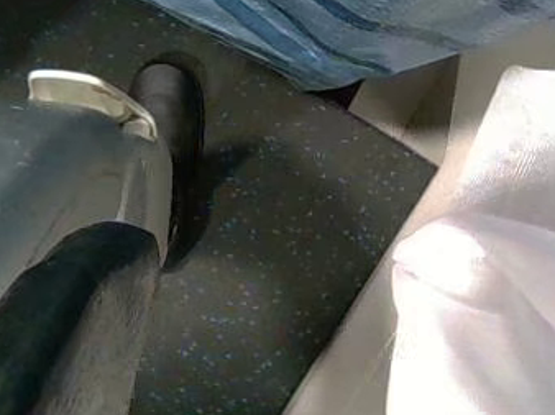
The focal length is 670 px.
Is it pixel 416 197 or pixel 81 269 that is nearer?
pixel 81 269

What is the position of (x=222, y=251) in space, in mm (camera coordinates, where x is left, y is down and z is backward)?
(52, 42, -640)

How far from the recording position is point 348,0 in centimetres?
22.7

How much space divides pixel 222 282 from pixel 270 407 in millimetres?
142

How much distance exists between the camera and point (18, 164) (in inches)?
6.09

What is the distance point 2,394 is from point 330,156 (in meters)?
0.566

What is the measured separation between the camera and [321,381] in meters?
0.657

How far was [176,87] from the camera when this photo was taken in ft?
1.897

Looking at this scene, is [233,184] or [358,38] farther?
[233,184]

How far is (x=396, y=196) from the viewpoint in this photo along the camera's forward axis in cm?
63.0

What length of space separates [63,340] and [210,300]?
590 millimetres

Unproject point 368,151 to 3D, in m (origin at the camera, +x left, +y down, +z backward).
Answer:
(-0.085, -0.053, -0.618)

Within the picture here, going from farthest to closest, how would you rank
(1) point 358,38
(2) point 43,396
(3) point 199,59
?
(3) point 199,59
(1) point 358,38
(2) point 43,396

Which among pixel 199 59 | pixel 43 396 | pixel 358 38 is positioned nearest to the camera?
pixel 43 396

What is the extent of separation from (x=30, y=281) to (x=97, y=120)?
18.8cm

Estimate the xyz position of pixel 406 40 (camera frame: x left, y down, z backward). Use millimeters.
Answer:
(-51, -67, -261)

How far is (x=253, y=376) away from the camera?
67.6 centimetres

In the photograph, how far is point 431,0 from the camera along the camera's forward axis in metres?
0.213

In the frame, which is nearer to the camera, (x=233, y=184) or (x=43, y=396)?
(x=43, y=396)

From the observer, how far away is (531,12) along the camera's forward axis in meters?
0.229

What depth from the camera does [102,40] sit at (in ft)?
1.926

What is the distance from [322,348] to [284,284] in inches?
3.08
